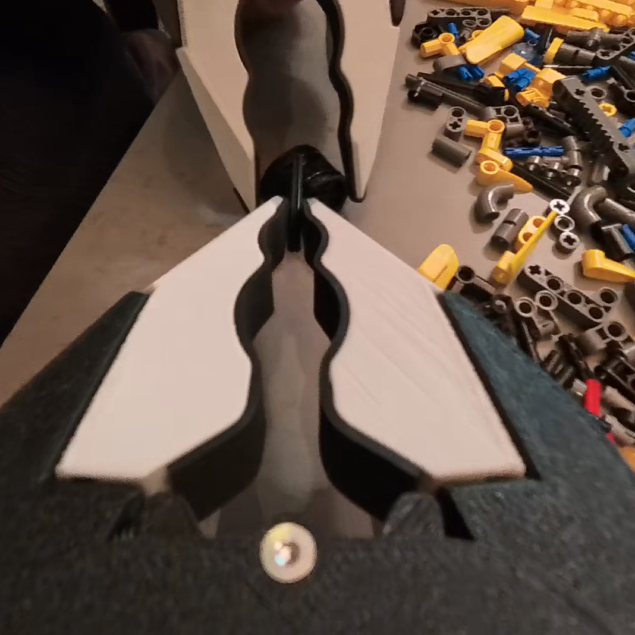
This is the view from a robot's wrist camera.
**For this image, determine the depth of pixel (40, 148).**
23.0 cm

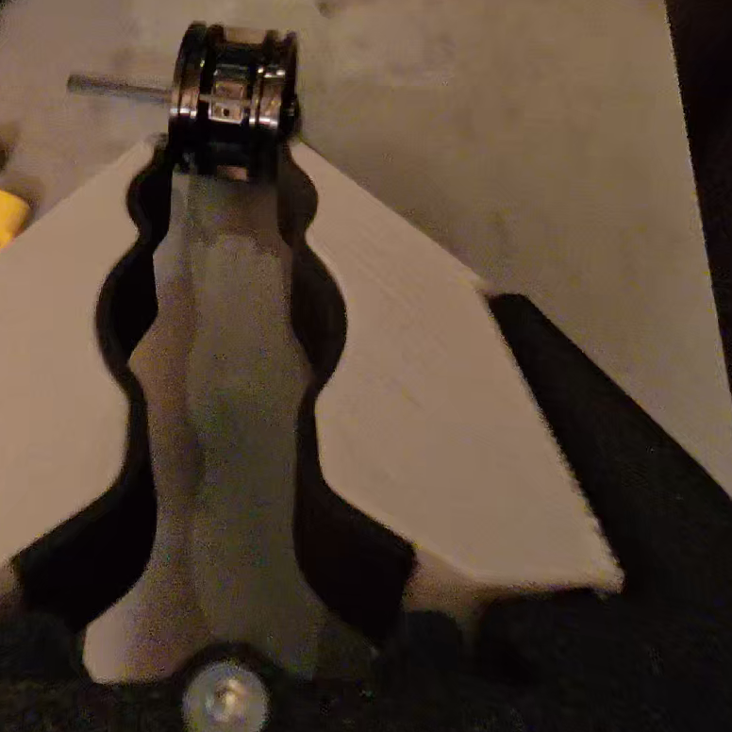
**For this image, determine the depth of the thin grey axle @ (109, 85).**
15.1 cm

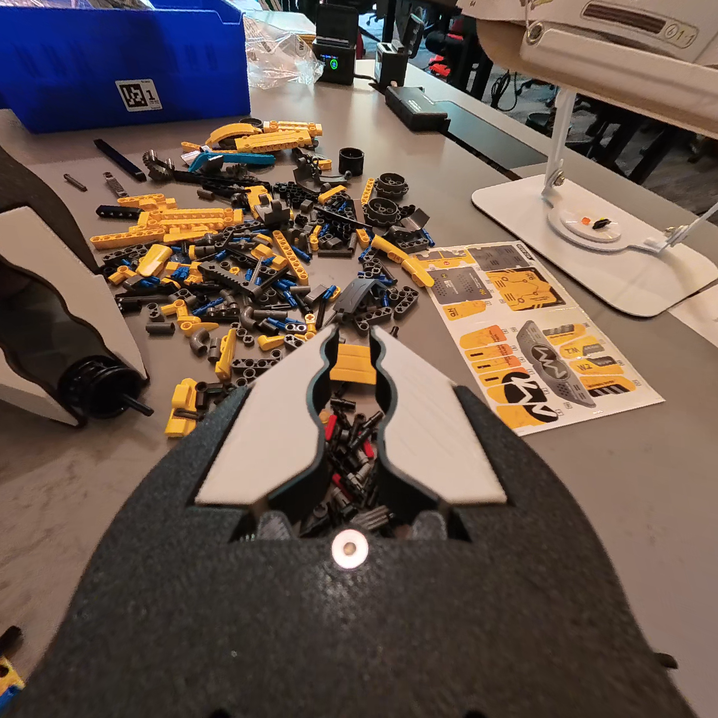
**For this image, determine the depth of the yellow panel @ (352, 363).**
19.3 cm

